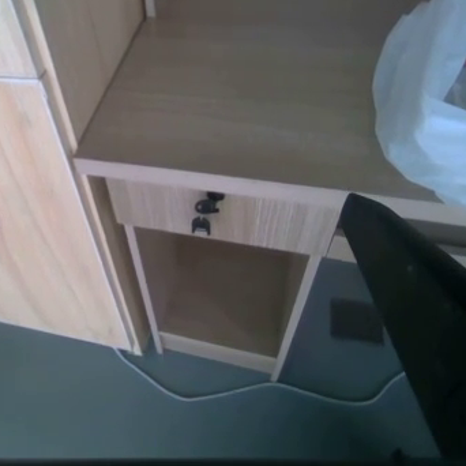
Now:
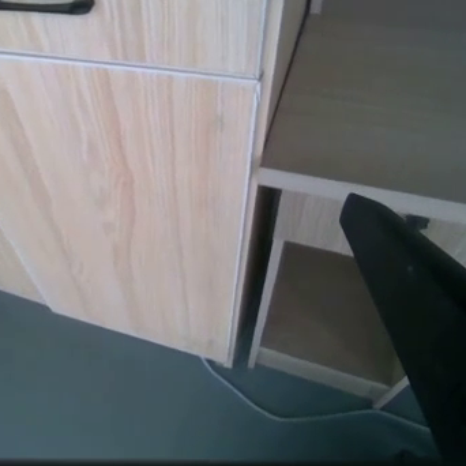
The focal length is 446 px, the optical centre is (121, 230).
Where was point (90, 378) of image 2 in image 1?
[10, 376]
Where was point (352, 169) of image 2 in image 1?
[154, 154]
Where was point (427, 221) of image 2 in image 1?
[222, 196]
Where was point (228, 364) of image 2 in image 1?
[136, 351]
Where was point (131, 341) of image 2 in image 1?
[50, 337]
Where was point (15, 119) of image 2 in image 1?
out of view
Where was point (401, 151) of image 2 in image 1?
[195, 135]
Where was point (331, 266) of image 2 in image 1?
[229, 251]
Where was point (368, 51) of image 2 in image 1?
[189, 47]
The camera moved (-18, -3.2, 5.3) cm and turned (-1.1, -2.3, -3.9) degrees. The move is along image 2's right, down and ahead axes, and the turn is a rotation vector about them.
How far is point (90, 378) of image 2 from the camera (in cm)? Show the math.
Match in image 1: (10, 376)
Lens distortion: small
With the camera's turn undone = (10, 376) rotated by (1.1, 2.3, 3.9) degrees = (20, 358)
Shift in x = 20 - 90 = -70 px
Pixels from centre = 20 - 121 = -101 px
Depth = (focal length × move right - pixels from centre × move ahead) / shift = (446 × (-18) - (-101) × 5.3) / (-70) = (-8028 - (-535.3)) / (-70) = -7492.7 / (-70) = 107.0 cm
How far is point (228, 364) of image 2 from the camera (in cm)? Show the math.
Match in image 1: (136, 351)
Lens distortion: small
With the camera's turn undone = (136, 351) rotated by (1.1, 2.3, 3.9) degrees = (146, 343)
Shift in x = 146 - 228 = -82 px
Pixels from centre = 146 - 121 = 25 px
Depth = (focal length × move right - pixels from centre × move ahead) / shift = (446 × (-18) - 25 × 5.3) / (-82) = (-8028 - 132.5) / (-82) = -8160.5 / (-82) = 99.5 cm
